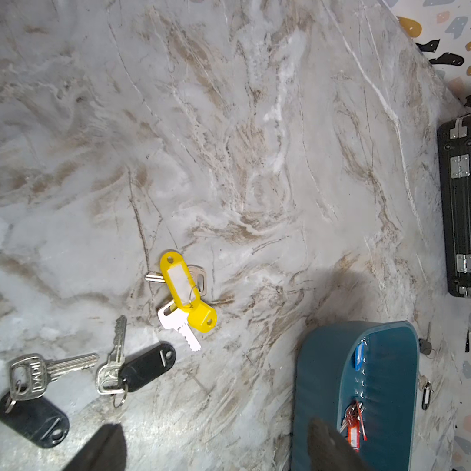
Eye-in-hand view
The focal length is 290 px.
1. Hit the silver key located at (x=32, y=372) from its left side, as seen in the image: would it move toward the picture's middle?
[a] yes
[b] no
[a] yes
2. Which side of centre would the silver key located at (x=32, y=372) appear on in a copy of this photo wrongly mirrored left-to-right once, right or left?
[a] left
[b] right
[b] right
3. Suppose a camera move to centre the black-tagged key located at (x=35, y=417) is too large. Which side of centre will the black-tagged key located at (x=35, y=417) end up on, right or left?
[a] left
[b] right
[b] right
